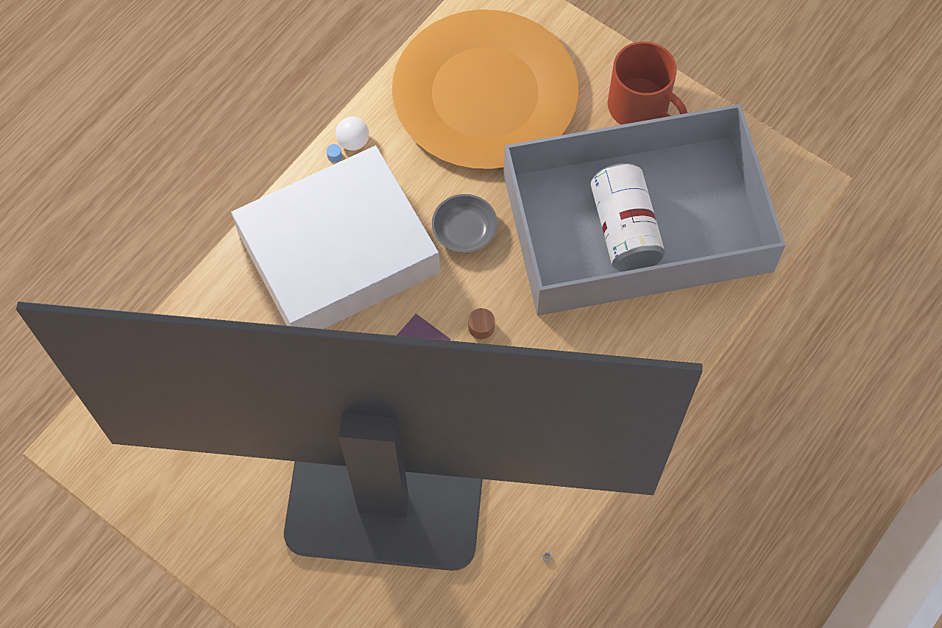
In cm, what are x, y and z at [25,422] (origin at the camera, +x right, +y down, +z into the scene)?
(-79.7, 19.4, 260.5)

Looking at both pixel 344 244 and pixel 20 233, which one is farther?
pixel 20 233

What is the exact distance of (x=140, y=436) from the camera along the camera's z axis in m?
1.573

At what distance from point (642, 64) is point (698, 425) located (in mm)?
909

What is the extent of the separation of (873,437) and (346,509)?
4.130 feet

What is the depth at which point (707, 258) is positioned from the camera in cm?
172.6

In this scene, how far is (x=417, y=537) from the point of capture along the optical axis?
1657mm

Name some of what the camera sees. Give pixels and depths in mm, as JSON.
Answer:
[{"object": "ball", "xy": [352, 133], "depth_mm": 1835}, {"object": "bowl", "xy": [464, 223], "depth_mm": 1825}]

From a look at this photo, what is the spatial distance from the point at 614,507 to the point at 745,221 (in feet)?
2.792

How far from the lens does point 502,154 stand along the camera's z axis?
1.855 meters

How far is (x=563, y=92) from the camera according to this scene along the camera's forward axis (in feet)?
6.204

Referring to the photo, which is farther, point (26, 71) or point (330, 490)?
point (26, 71)

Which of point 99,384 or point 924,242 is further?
point 924,242

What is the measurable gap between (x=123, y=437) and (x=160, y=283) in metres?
1.164

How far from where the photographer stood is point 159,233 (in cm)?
275.6

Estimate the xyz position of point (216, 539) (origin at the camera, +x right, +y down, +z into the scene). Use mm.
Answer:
(-291, 258, 1667)

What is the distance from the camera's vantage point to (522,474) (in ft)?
5.125

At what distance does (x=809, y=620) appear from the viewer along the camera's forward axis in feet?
8.072
